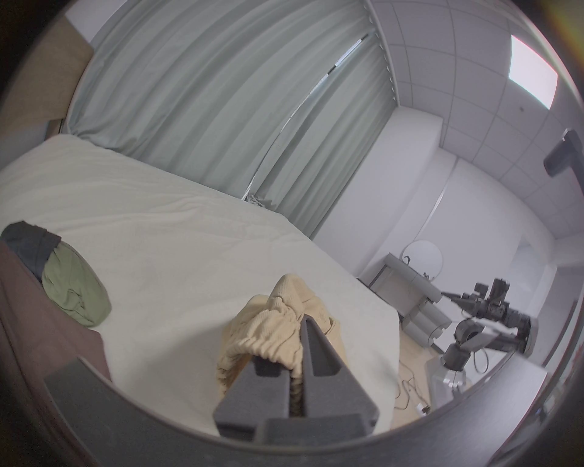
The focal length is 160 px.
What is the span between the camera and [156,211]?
0.415m

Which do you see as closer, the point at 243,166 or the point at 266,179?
the point at 243,166

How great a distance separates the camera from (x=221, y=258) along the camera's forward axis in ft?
1.472

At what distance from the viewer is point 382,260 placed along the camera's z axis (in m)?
2.277

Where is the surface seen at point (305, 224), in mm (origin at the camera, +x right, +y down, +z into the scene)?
(185, -126, 2062)

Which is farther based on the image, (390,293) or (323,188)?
(390,293)

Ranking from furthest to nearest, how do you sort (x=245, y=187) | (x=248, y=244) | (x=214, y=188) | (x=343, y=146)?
1. (x=343, y=146)
2. (x=245, y=187)
3. (x=214, y=188)
4. (x=248, y=244)

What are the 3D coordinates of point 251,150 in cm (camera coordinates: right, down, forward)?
(-31.4, -64.9, 112.5)

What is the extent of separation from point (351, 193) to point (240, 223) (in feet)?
6.063

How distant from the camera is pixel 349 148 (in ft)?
5.766

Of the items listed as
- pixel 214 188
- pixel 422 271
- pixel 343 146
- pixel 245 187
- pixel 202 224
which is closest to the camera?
pixel 202 224

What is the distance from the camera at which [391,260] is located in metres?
2.040

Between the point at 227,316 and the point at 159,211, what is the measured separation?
419 mm

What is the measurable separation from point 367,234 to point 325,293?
5.661 ft

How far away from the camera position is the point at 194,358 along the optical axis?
7.00 inches

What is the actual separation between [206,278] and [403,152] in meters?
2.665

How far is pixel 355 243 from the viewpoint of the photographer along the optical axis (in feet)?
6.987

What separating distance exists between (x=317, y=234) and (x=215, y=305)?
2132 millimetres

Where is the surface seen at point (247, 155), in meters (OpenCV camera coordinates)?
(-0.345, -0.610, 1.133)

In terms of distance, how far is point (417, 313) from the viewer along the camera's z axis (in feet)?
5.581

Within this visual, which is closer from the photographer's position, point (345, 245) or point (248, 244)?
point (248, 244)

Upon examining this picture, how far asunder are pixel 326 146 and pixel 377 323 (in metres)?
1.643

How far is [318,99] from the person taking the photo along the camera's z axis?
1.124 m
